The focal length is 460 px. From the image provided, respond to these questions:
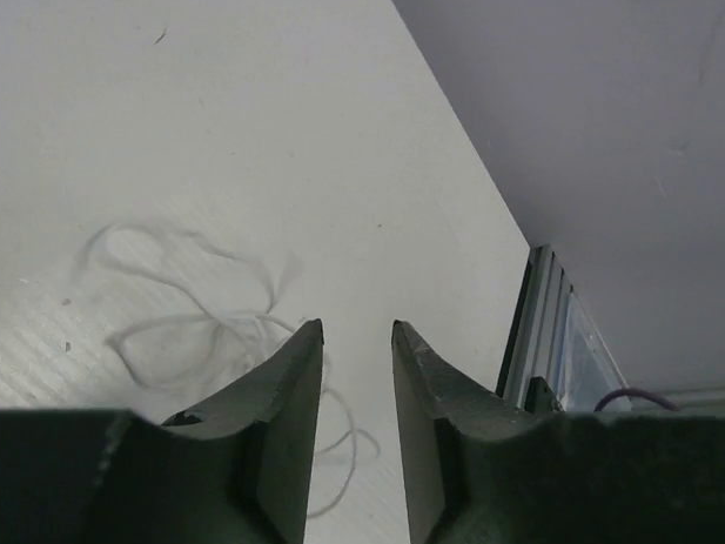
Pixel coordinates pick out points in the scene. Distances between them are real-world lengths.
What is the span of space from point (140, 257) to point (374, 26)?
0.32 metres

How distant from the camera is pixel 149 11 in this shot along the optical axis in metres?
0.23

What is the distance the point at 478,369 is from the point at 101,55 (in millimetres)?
332

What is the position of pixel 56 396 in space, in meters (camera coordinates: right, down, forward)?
(-0.107, 0.044, 0.159)

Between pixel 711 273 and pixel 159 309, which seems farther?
pixel 711 273

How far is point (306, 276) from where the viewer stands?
0.867 ft

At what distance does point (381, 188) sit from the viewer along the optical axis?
1.137 feet

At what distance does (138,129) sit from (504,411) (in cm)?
20.5

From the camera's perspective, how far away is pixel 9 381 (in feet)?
0.49

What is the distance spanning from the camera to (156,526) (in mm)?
37

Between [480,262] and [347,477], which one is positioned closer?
[347,477]

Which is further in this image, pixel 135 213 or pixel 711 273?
pixel 711 273

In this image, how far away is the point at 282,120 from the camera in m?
0.29

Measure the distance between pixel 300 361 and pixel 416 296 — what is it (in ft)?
0.81

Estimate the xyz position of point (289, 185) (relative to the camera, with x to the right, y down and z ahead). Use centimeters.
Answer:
(-4.3, -5.2, 27.5)

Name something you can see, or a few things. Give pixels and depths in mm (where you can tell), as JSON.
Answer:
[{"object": "metal rail", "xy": [535, 329], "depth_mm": 495}, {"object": "whitish cable", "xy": [195, 329]}]

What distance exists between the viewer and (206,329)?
209 millimetres

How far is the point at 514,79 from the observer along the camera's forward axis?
497 millimetres
